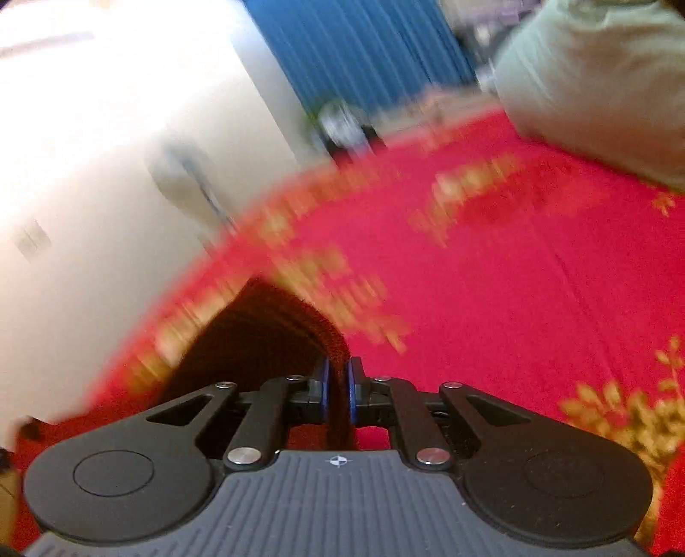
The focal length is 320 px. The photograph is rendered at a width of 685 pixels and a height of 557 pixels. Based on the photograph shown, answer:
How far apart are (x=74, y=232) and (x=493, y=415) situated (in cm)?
186.6

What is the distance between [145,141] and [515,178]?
218.0cm

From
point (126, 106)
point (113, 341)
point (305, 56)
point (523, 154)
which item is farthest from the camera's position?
point (305, 56)

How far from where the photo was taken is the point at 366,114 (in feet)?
6.94

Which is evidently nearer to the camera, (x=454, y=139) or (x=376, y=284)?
(x=376, y=284)

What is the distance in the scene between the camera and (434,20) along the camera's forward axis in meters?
1.61

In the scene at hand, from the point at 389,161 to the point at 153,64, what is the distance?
1918 millimetres

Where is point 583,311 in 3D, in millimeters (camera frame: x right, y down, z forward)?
(219, 22, 226)

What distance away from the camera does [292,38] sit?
76.57 inches

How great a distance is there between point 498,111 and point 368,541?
4.669 feet

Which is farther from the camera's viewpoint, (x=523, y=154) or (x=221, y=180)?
(x=221, y=180)

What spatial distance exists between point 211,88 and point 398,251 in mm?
1933

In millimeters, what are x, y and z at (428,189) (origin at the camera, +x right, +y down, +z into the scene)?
(193, -211, 652)

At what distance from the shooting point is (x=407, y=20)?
166.6cm

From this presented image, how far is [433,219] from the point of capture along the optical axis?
51.6 centimetres

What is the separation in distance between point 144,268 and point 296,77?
5.959 ft

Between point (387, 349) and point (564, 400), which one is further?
point (387, 349)

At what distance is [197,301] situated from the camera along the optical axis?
74.3 cm

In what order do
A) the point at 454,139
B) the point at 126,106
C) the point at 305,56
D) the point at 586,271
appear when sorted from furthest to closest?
the point at 305,56, the point at 126,106, the point at 454,139, the point at 586,271

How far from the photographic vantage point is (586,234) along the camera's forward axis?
0.992ft

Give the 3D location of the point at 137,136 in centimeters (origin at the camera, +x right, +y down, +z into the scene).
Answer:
(-135.5, -100.7, 166.8)

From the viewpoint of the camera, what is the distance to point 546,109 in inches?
18.10

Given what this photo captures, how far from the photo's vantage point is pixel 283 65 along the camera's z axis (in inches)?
82.41
